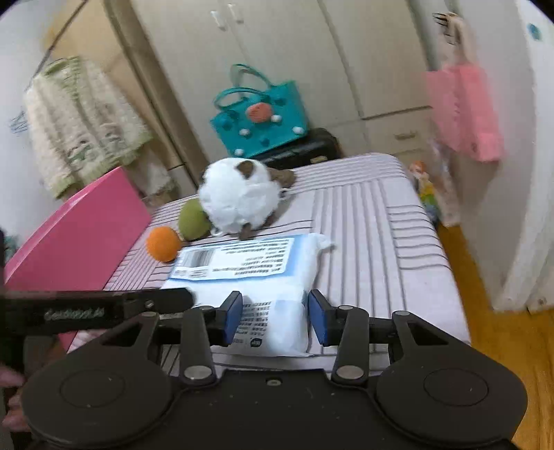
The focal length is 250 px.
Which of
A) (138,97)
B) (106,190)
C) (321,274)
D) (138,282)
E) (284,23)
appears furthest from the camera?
(138,97)

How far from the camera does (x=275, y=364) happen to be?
0.438 feet

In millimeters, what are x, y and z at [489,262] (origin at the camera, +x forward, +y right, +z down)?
(674, 770, 78)

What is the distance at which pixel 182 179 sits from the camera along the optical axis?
4.368 ft

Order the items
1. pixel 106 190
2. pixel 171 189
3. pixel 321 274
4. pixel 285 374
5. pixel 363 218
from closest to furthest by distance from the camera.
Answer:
pixel 285 374
pixel 321 274
pixel 363 218
pixel 106 190
pixel 171 189

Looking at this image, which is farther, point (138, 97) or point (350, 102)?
point (138, 97)

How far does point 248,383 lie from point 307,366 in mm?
86

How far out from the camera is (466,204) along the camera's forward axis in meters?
0.816

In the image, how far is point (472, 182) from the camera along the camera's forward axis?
27.64 inches

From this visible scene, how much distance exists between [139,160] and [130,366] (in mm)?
1358

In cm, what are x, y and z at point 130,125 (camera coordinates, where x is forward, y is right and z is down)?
(99.6, -67.1, -54.4)

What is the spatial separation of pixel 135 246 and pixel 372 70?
0.996 meters

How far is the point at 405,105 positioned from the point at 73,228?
3.700 ft

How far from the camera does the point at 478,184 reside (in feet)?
2.151

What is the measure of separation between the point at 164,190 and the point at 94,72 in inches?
30.31

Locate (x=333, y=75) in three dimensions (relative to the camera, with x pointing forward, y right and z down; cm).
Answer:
(82.8, 23.8, -63.8)

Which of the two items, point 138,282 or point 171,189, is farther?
point 171,189

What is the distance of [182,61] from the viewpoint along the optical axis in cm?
84.0

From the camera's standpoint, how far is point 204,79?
0.890 meters

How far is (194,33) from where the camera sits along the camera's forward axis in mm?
757

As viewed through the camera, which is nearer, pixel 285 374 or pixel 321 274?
pixel 285 374

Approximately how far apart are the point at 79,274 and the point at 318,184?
0.319 m

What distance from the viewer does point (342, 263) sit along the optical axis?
182 mm
